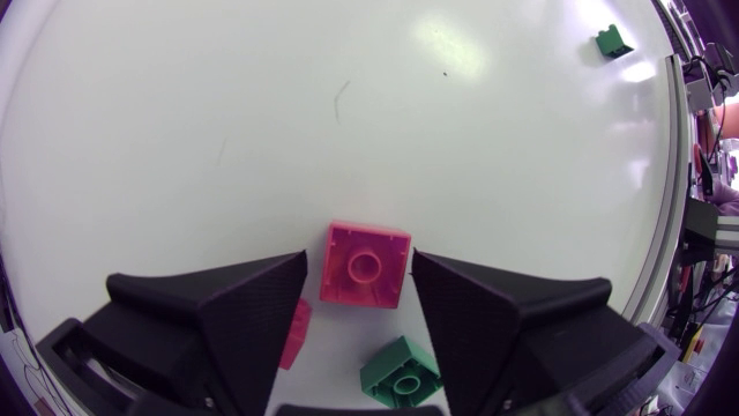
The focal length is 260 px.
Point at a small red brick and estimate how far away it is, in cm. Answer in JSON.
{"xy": [366, 265], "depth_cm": 10.1}
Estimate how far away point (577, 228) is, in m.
0.128
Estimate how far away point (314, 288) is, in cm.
11.8
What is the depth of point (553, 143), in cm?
12.7
